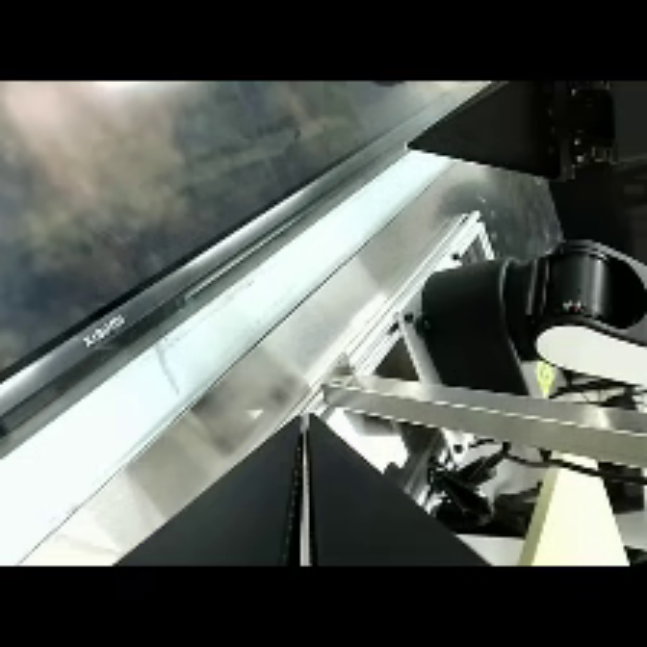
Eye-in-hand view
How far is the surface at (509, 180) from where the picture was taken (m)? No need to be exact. Depth: 0.89 m.
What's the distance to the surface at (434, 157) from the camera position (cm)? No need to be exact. The camera is 70 cm from the surface at (434, 157).
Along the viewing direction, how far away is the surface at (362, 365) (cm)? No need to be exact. Maybe 50 cm.
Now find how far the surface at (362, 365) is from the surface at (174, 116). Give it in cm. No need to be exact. 21 cm
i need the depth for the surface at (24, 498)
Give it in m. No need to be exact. About 0.30 m from the camera.
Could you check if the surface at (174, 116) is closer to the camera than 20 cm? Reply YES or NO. NO
